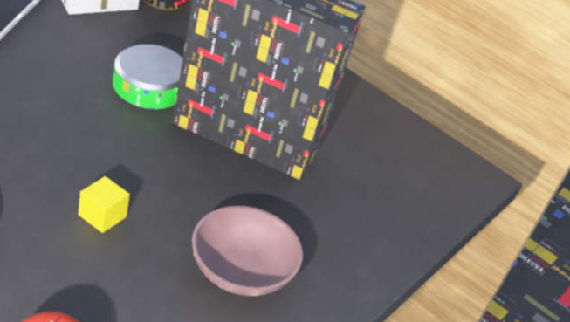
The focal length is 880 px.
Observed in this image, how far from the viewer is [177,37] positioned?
1119 millimetres

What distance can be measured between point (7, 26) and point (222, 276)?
434mm

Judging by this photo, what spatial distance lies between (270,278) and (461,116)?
538 millimetres

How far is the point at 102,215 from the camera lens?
32.84 inches

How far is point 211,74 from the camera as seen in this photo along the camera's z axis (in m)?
0.931

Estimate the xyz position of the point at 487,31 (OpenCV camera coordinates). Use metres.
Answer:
(0.272, -0.174, 1.193)

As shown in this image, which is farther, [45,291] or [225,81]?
[225,81]

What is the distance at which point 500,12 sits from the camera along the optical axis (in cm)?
116.9

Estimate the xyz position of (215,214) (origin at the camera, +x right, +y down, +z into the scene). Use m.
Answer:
(-0.068, 0.052, 0.855)

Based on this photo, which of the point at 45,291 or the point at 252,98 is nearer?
the point at 45,291

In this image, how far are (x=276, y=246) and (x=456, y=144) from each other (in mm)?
322

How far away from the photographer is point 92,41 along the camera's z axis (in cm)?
107.2

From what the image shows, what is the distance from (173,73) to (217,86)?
0.087m

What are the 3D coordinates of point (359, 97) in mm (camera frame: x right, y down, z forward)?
(93, -80, 1108)

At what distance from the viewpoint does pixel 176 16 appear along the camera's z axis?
1.154 m

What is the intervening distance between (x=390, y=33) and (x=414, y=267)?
490 millimetres

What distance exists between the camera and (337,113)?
3.522 ft

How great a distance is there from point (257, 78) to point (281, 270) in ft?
0.665

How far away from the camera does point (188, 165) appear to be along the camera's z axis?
94.6 cm

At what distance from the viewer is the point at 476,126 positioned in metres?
1.266
